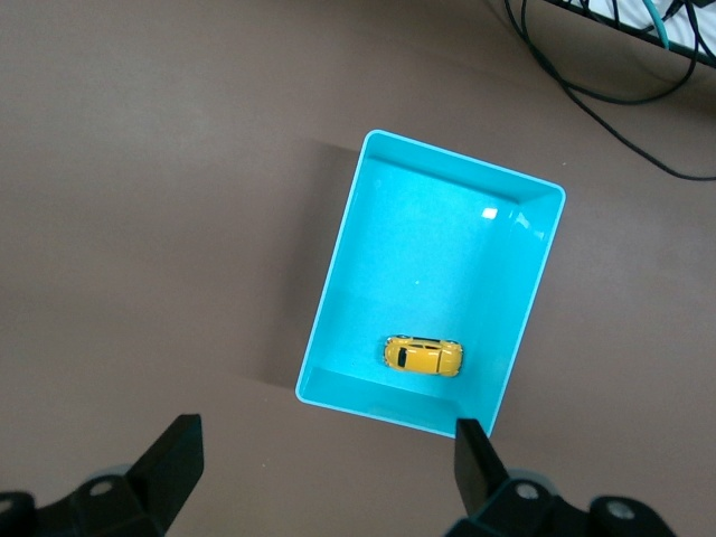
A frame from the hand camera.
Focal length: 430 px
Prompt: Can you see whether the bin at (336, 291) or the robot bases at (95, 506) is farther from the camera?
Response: the bin

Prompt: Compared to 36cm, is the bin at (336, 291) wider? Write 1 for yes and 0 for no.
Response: 0

